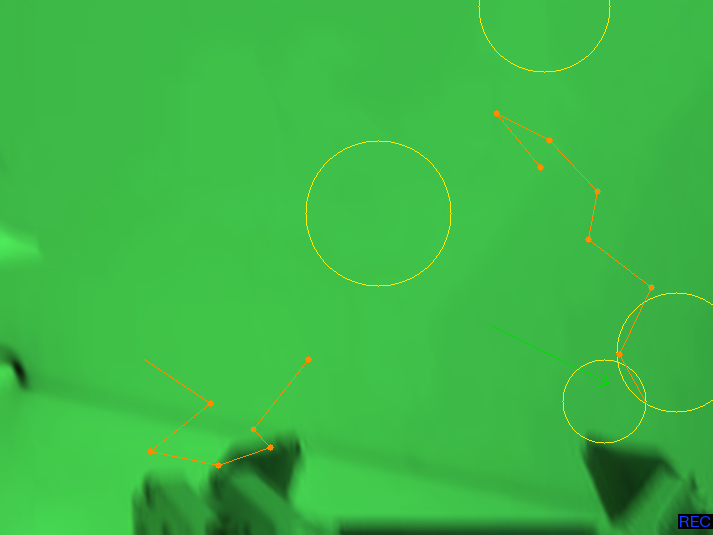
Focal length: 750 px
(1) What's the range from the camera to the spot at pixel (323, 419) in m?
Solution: 0.620 m.
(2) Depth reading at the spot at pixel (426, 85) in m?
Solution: 0.563 m.
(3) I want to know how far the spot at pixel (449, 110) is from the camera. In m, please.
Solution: 0.561 m.
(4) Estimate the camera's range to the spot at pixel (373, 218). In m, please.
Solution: 0.590 m.
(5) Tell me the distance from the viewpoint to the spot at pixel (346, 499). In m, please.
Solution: 0.547 m.
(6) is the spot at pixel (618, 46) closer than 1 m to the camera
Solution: Yep.
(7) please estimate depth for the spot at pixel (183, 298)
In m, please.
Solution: 0.637 m.
